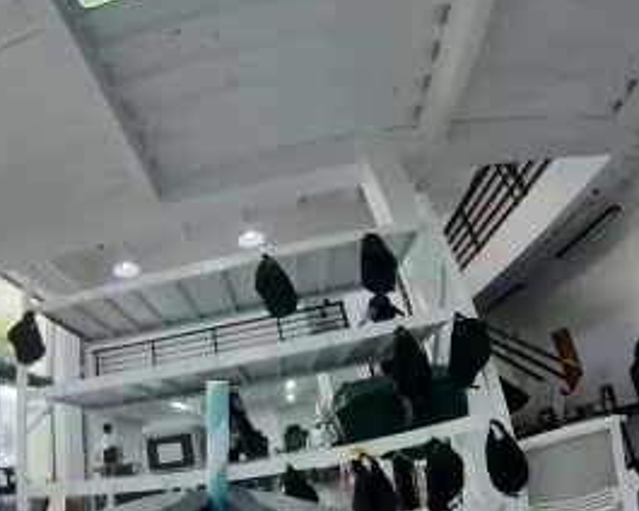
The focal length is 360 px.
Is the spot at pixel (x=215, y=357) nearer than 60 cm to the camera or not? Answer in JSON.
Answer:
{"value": false}
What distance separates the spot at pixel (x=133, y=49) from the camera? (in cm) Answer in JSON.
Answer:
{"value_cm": 155.0}
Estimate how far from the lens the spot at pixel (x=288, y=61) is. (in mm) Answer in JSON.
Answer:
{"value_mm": 1960}
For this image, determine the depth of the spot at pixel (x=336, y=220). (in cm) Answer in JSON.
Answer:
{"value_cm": 414.8}
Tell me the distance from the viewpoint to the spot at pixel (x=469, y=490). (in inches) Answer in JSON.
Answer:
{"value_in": 64.5}
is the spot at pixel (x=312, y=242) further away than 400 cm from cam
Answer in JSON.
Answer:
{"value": false}
